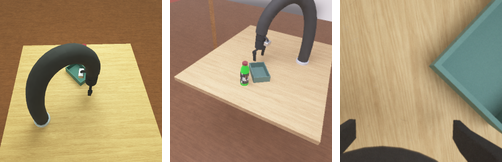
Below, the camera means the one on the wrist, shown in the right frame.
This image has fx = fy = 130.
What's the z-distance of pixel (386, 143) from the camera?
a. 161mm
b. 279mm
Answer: a
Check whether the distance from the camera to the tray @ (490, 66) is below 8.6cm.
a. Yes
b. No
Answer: b
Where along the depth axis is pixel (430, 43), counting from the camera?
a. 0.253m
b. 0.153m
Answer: b
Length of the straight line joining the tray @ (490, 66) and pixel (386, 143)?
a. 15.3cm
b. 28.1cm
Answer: a
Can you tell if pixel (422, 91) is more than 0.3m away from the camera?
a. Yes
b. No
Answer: b
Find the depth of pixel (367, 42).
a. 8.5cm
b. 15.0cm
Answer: b
